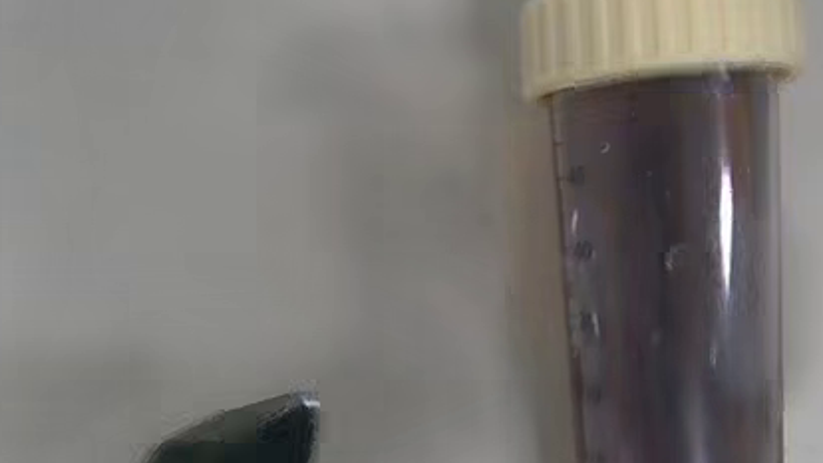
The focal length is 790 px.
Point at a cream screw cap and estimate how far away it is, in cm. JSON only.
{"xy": [690, 14], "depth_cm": 8.9}
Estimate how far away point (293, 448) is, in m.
0.092
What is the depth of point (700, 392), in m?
0.100
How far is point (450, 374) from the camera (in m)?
0.124
